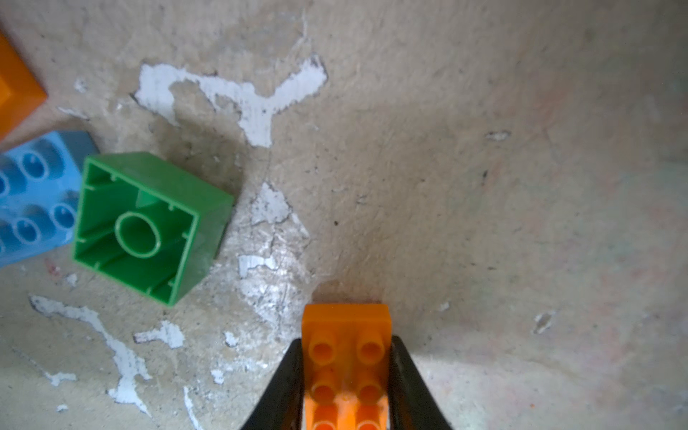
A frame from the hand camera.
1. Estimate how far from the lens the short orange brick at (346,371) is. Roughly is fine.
9 centimeters.
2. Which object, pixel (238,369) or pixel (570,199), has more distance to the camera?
Pixel (238,369).
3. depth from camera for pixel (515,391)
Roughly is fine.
10 centimeters.
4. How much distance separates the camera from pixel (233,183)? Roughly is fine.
9 centimeters.
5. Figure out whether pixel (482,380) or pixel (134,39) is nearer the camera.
Pixel (134,39).
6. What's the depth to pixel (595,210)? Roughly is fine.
8 centimeters.
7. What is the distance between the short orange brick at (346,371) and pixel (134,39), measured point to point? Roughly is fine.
12 centimeters.
